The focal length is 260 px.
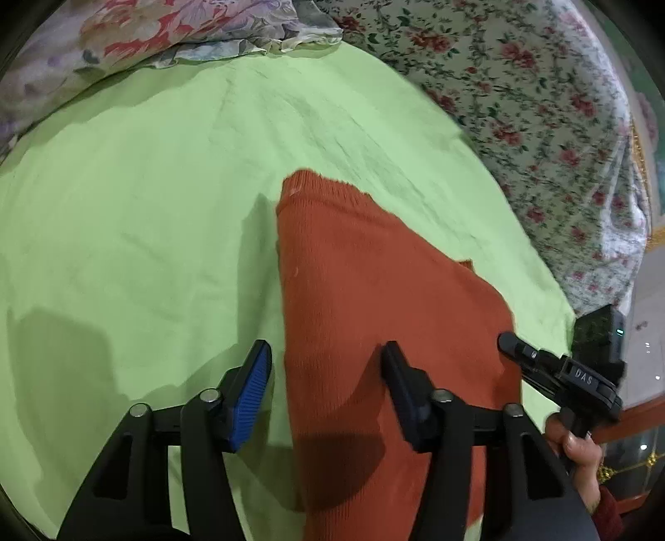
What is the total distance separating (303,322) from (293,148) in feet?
0.482

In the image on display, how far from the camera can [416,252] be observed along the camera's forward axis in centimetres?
19.4

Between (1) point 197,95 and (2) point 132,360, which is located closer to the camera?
(2) point 132,360

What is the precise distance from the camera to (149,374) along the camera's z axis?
10.7cm

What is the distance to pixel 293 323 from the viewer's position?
128 mm

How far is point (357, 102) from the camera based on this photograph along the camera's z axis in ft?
0.798

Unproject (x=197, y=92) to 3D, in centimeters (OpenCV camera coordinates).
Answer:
(-11.4, -15.9, 15.5)

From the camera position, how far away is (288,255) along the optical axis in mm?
143

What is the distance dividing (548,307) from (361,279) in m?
0.623

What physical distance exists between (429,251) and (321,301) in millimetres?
122

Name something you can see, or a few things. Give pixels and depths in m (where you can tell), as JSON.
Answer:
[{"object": "green bedsheet", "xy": [145, 207], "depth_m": 0.125}, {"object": "floral quilt", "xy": [540, 104]}, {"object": "flowered pillow", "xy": [124, 33]}, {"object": "orange knitted garment", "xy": [374, 291], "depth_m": 0.151}]

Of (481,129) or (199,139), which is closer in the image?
(199,139)

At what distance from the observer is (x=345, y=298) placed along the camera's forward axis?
13.5 centimetres

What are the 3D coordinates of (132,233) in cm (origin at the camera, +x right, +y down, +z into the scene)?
(-11.9, -2.6, 11.9)

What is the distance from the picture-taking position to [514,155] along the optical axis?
0.295 metres

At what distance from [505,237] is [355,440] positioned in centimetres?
39.1

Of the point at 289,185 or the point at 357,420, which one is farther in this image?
the point at 289,185

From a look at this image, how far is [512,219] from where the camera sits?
359mm
